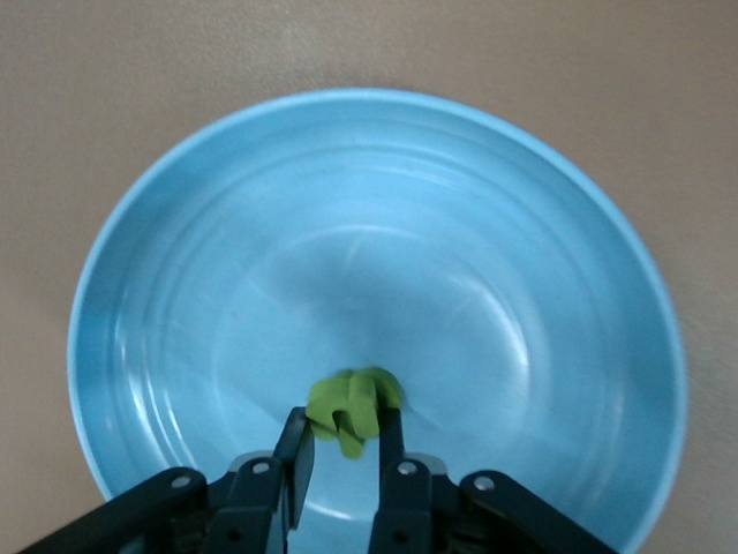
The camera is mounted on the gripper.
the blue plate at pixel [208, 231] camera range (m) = 0.151
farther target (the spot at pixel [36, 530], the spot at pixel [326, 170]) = spot at pixel [36, 530]
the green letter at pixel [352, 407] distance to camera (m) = 0.145
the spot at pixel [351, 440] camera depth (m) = 0.153
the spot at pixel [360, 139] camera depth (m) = 0.137
